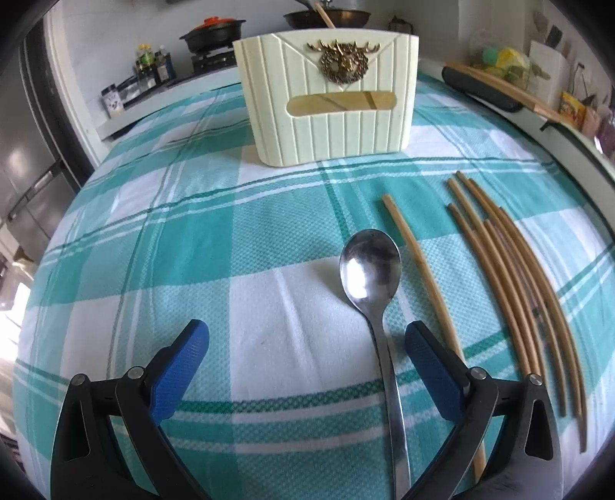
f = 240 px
What's the camera's distance to the spoon seen at 371,269 in inches? Leave out the unit.

4.7

Work out how far point 493,354 is from the camera's viewpoint. Answer in inches. Leave out the unit.

3.7

Which is at less depth: point 144,229 or point 362,264?

point 362,264

